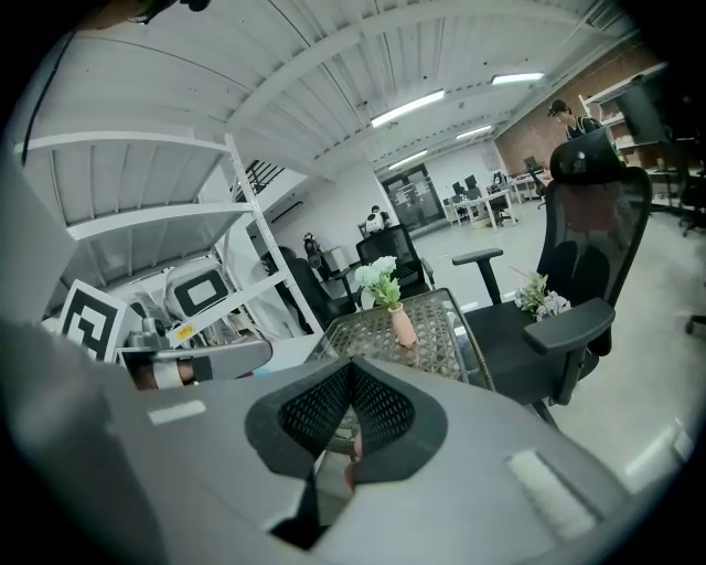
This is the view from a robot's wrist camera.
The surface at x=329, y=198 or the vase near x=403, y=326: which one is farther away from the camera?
The surface at x=329, y=198.
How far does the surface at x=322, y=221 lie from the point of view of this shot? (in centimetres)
448.3 cm.
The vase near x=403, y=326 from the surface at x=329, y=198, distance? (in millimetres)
4542 mm.
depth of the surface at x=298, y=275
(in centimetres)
123.4 cm.
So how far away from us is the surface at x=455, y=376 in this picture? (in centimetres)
31.7 cm.
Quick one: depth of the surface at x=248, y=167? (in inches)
137.2 in.
